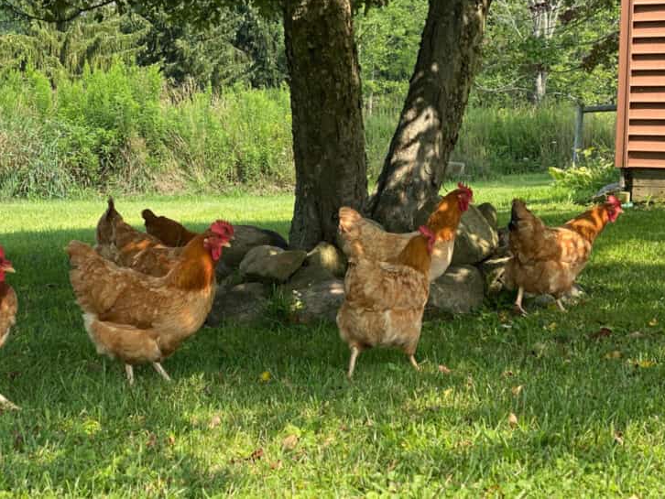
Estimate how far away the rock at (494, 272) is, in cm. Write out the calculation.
Edge pixels: (492, 255), (503, 291)
Real size ~ 31.3 cm
Size in pixels = sqrt((503 - 492)**2 + (291 - 255)**2) = 38 px
Focal length ~ 910 px
Depth = focal length * real size / size in pixels = 910 * 31.3 / 38 = 749.6 cm
